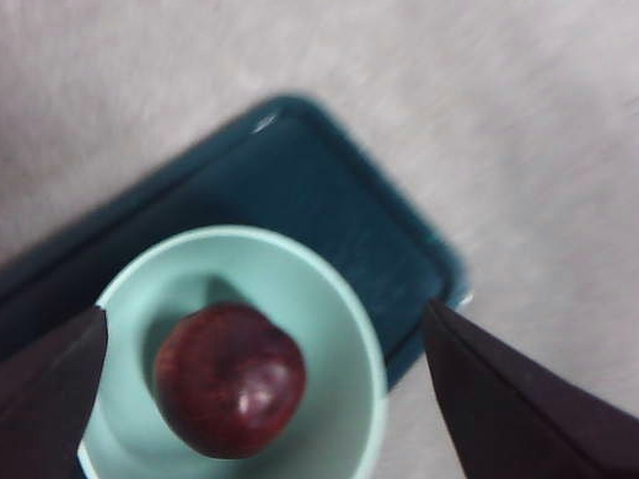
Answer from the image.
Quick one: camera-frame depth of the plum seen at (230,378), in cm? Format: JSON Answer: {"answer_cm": 21.7}
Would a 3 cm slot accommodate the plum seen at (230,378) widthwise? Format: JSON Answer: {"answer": false}
